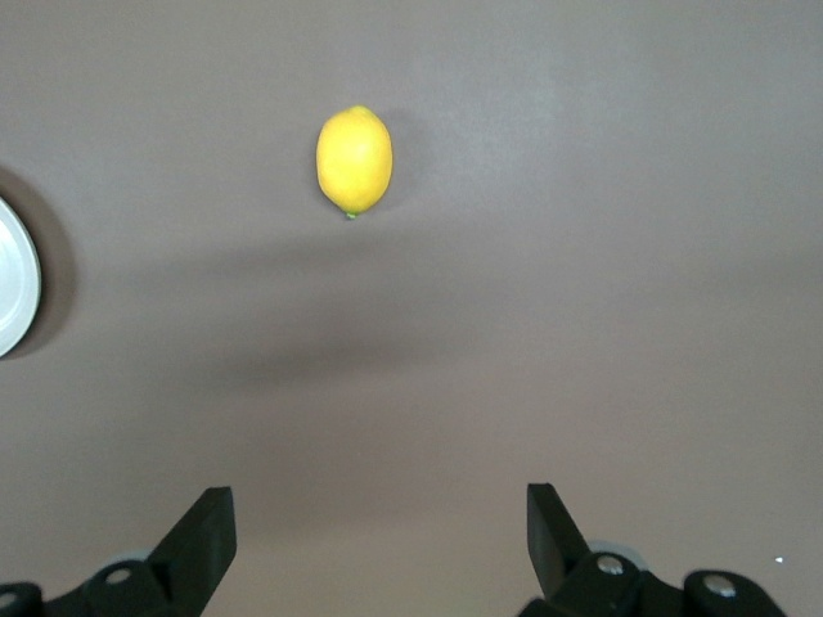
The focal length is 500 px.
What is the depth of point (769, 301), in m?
0.496
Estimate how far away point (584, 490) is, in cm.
54.1
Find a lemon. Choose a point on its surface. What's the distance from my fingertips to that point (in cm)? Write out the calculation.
Where the fingertips would meet: at (381, 491), depth ≈ 16.4 cm
Lemon: at (355, 142), depth ≈ 39.4 cm
Ahead = object depth - fingertip depth = 39.4 - 16.4 = 23.0 cm
Right of the fingertips ≈ -3.6 cm
Down from the fingertips ≈ -19.3 cm
Total distance = sqrt(ahead^2 + right^2 + down^2) = sqrt(23.0^2 + (-3.6)^2 + (-19.3)^2) = 30.2 cm
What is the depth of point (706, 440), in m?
0.531
